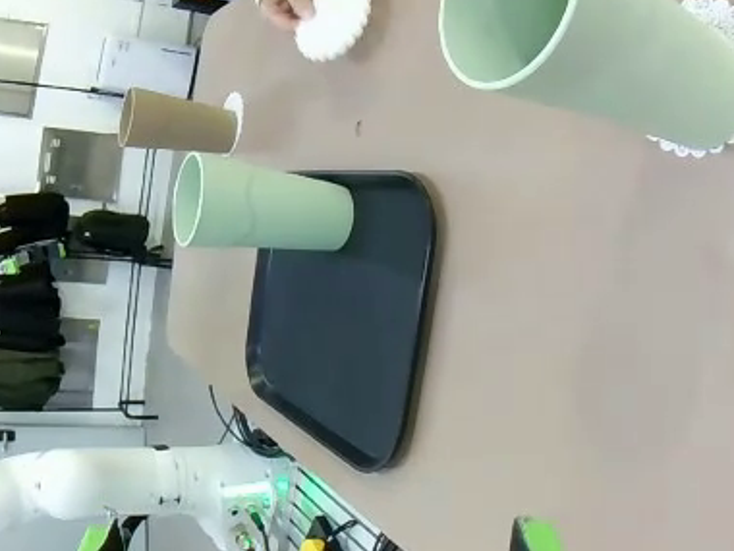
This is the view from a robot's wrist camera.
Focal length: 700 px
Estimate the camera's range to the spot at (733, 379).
Approx. 13.1 in
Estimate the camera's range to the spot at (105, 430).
Approx. 168.5 in
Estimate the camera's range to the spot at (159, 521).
Approx. 159.8 in
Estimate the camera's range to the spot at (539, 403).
Approx. 17.9 in
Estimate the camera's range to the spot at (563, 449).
Approx. 17.0 in
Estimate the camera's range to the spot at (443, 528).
Approx. 20.6 in
